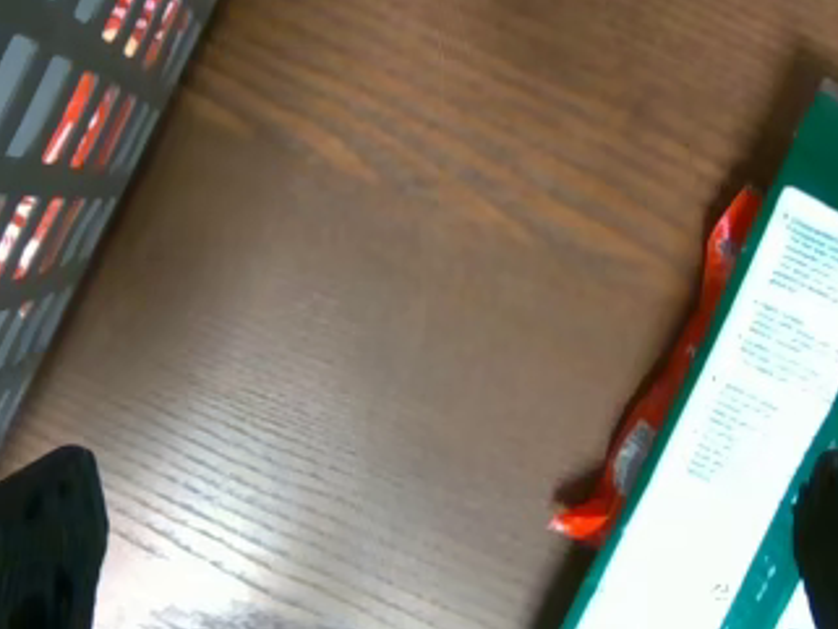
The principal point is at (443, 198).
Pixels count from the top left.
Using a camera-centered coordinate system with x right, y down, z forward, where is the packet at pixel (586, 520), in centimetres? 6.0, 13.8, 36.0
